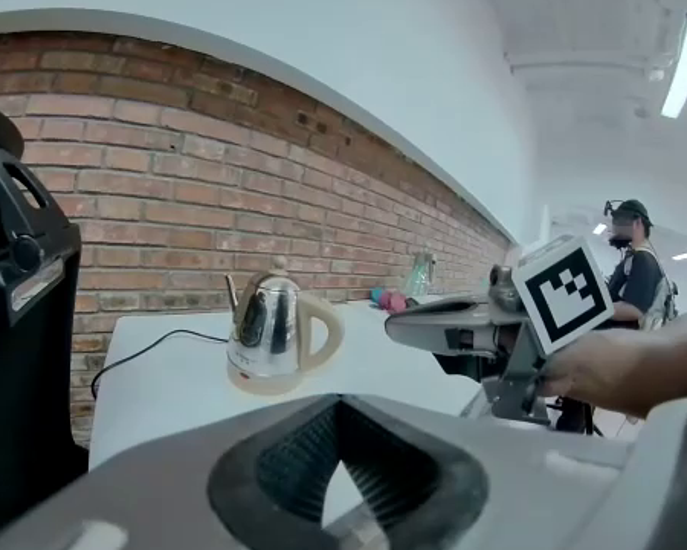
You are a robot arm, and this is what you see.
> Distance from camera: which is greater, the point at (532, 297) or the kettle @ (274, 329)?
the kettle @ (274, 329)
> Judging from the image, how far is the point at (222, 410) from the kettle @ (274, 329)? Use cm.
about 16.2 centimetres
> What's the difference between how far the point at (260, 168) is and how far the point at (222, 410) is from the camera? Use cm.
about 30.3 centimetres
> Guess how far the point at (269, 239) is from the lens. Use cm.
about 69.9 centimetres
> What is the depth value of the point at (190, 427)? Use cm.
about 26.3 centimetres
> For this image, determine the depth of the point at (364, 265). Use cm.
about 101.5 centimetres
